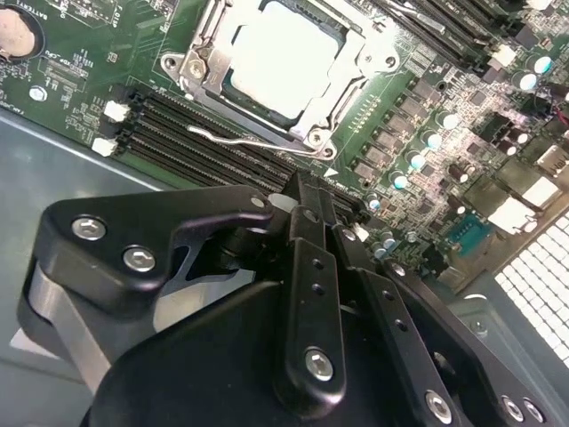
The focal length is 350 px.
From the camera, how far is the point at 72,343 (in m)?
0.067

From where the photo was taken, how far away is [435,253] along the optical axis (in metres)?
0.232

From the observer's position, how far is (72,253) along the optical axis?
0.064 meters

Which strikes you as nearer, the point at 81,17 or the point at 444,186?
the point at 81,17

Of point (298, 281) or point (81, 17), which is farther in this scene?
point (81, 17)

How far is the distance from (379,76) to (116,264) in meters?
0.161

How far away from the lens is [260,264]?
11.3cm

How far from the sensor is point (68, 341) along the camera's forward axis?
2.69 inches

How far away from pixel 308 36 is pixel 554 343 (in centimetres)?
18.4

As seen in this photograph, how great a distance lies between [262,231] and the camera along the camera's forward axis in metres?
0.108

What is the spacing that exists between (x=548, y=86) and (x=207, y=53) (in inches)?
7.04

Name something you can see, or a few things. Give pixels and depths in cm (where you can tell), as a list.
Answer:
- cpu cover (379,46): 17.1 cm
- thin wire locking lever (244,140)

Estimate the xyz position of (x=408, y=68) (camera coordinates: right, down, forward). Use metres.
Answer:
(0.064, -0.073, 0.179)

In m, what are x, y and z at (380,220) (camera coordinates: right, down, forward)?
(0.062, 0.005, 0.225)

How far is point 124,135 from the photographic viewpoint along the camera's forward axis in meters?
0.177

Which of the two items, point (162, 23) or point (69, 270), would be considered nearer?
point (69, 270)

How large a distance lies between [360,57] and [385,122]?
0.037m

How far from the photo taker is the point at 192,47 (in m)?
0.165
